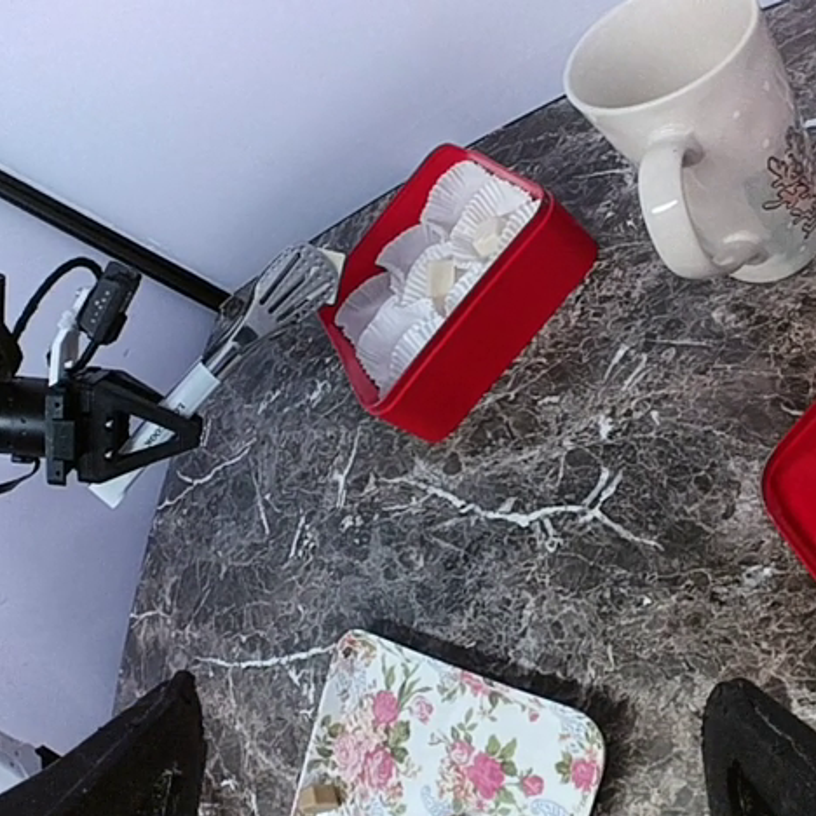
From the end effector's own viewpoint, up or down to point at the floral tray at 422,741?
Down
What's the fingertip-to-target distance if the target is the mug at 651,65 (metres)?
0.280 m
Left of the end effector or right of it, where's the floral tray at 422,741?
Left
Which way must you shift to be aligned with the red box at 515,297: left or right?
Right
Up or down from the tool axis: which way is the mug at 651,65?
Up
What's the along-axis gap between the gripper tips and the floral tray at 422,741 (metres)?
0.143 m
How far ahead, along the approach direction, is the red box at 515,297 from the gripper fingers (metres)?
0.298 m
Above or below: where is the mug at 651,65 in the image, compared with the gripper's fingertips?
Above
